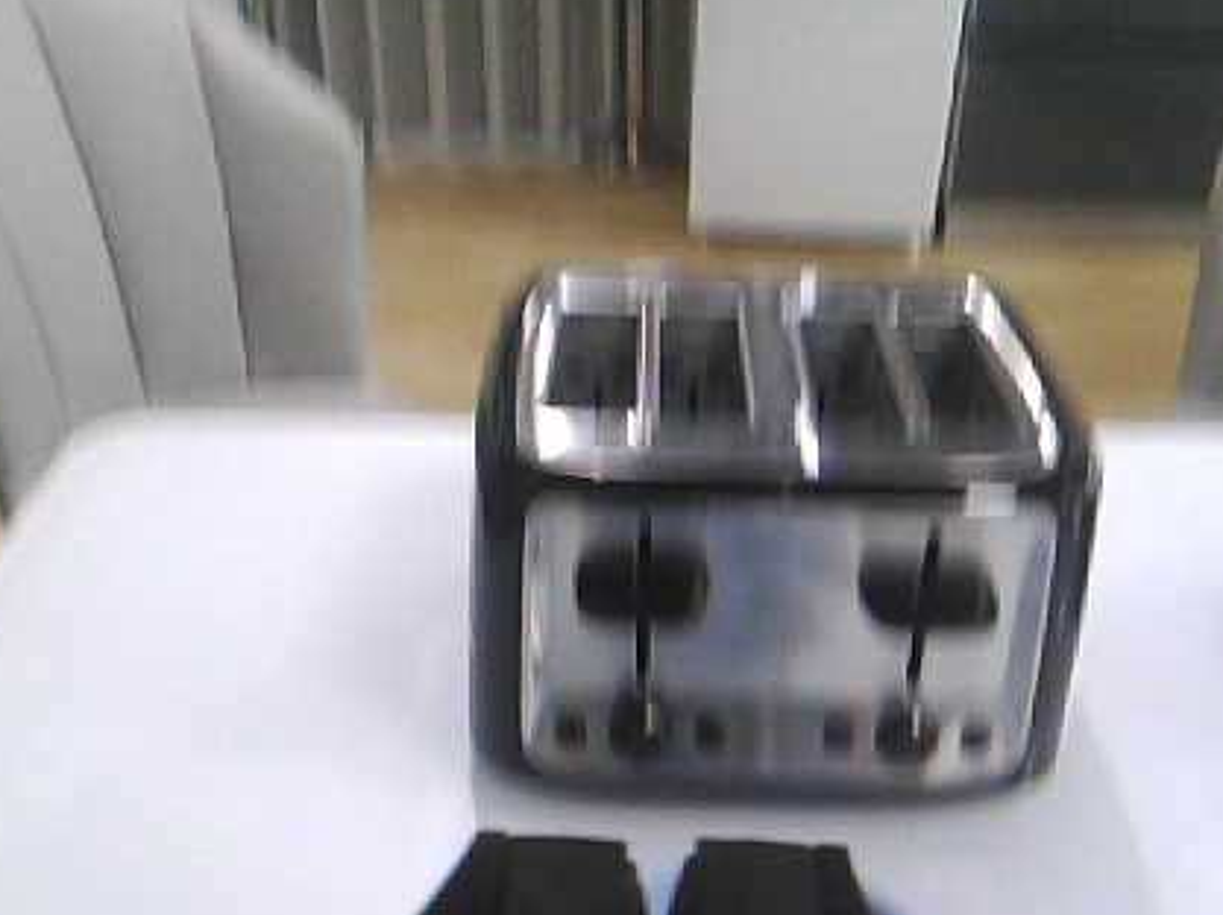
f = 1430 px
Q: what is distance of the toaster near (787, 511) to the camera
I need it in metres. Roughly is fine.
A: Estimated at 0.56 metres.
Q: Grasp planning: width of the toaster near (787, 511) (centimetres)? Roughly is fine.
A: About 24 centimetres across.
